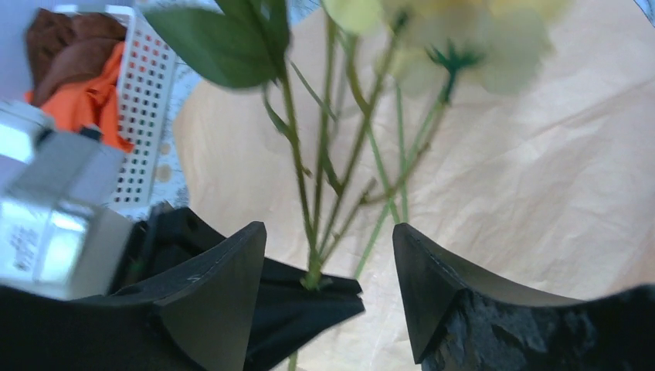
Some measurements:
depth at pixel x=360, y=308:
20.5 centimetres
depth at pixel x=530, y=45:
31.9 centimetres
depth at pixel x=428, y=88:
35.9 centimetres
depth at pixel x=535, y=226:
29.5 centimetres
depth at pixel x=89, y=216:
10.8 centimetres
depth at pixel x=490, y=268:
30.9 centimetres
